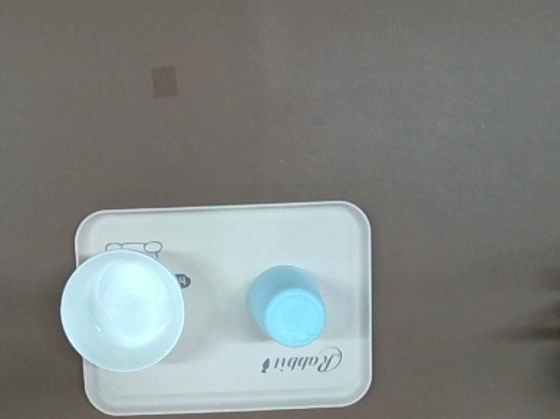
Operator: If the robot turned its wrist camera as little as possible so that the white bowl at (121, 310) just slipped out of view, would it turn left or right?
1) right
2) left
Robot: 1)
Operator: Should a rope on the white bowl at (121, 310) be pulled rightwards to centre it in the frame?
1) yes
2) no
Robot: 1)
